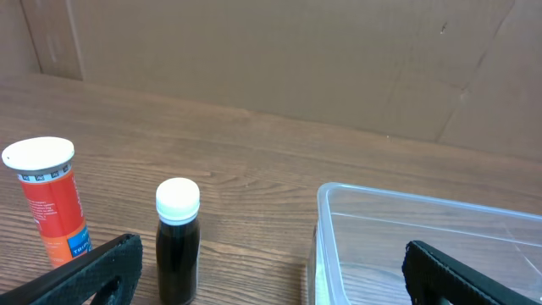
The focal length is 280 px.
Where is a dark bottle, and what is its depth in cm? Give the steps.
Position in the image: (176, 240)
Edge pixels: (156, 241), (200, 241)
Apparent span = 200 − 156 = 44 px
Physical span ≈ 3.1 cm
Distance = focal length × physical span ÷ apparent span = 280 × 3.1 ÷ 44 = 19.7 cm
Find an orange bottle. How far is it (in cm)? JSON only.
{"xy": [51, 199], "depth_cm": 16.9}
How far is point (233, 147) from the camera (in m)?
0.468
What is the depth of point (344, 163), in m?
0.484
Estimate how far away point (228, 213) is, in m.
0.337
